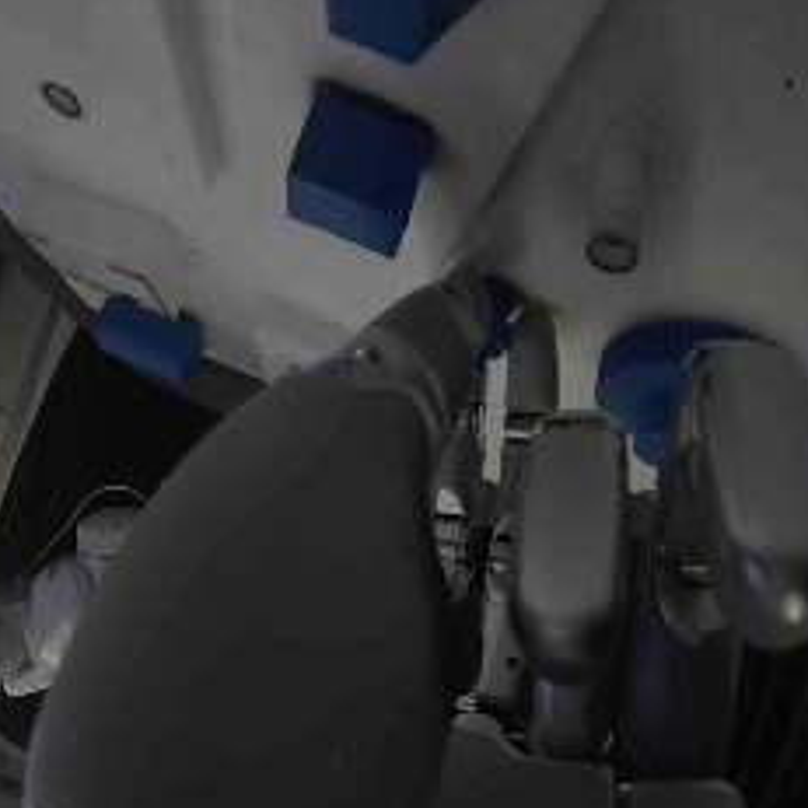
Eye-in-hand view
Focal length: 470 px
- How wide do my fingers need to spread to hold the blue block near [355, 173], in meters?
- 0.020 meters
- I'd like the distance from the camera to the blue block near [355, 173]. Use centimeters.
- 7.3 centimeters
